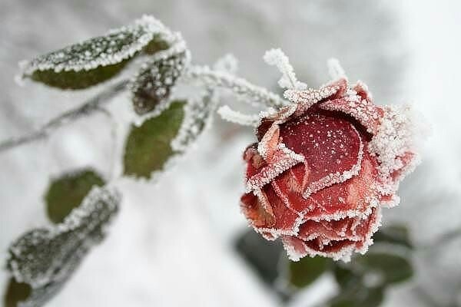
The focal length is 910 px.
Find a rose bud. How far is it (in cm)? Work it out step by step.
Pixel: (327, 170)
Edge pixels: (273, 239), (376, 105)
Size in pixels = √((376 − 273)² + (239 − 105)²) = 169 px
Real size ≈ 4.6 cm
Depth = focal length × real size / size in pixels = 910 × 4.6 / 169 = 24.8 cm
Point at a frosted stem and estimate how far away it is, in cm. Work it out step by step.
Pixel: (235, 86)
Edge pixels: (189, 69), (287, 103)
Size in pixels = √((287 − 189)² + (103 − 69)²) = 104 px
Real size ≈ 3.2 cm
Depth = focal length × real size / size in pixels = 910 × 3.2 / 104 = 28.0 cm
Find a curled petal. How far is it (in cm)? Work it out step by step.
Pixel: (334, 195)
Edge pixels: (281, 199), (378, 189)
Size in pixels = √((378 − 281)² + (199 − 189)²) = 98 px
Real size ≈ 2.6 cm
Depth = focal length × real size / size in pixels = 910 × 2.6 / 98 = 24.1 cm
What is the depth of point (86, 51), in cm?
27.7
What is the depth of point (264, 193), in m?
0.245
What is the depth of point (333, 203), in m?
0.239
